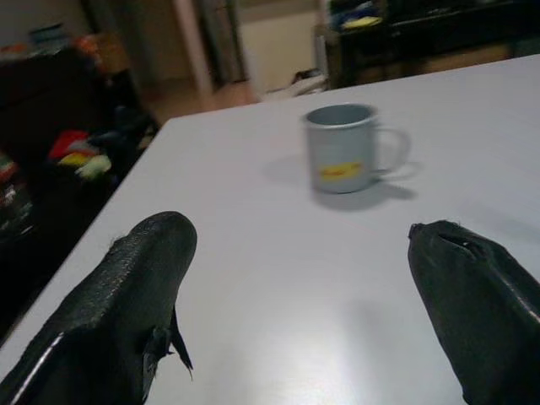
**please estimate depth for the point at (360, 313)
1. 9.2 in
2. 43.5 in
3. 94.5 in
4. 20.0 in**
1.

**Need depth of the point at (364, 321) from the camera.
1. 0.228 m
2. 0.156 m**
1.

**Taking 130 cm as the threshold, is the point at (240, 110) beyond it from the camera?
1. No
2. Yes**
1.

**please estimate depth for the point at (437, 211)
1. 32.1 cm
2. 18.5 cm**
1.

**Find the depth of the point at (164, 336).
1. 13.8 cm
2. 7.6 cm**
2.

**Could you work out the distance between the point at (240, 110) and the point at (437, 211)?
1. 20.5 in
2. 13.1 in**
1.

